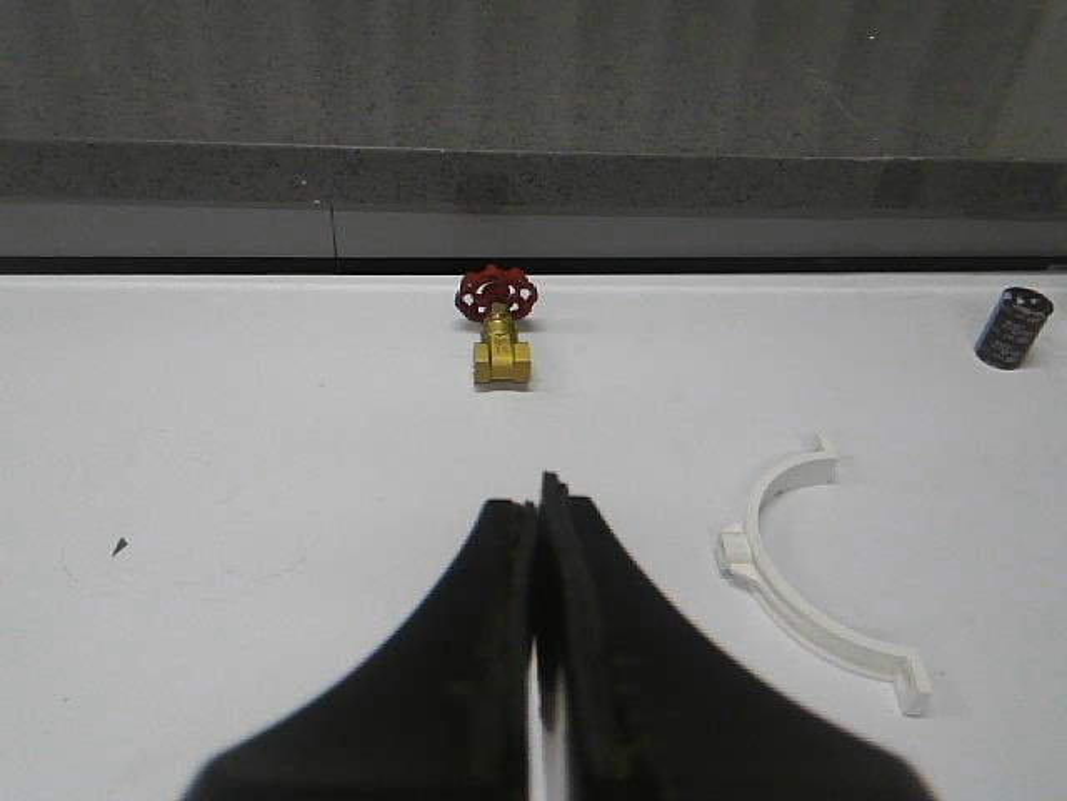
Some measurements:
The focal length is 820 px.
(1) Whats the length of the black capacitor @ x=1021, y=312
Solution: 5.3 cm.
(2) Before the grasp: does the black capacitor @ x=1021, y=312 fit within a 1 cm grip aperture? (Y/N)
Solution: N.
